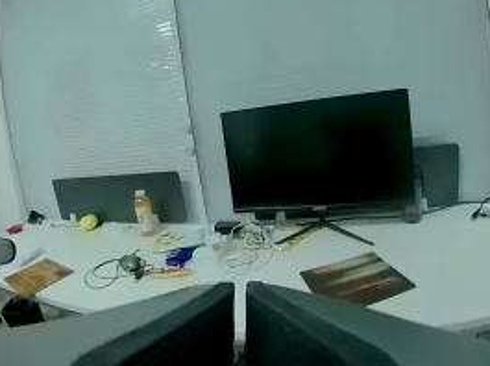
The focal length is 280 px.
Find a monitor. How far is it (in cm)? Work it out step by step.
Pixel: (339, 150)
Edges: (228, 166), (410, 146)
Size in the image = sqrt((410 - 228)^2 + (166 - 146)^2) = 183 px
Real size ≈ 59.7 cm
Depth = focal length * real size / size in the image = 280 * 59.7 / 183 = 91.3 cm
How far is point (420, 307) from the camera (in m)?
0.506
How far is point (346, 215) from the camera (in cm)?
102.0
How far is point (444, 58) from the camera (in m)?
0.869
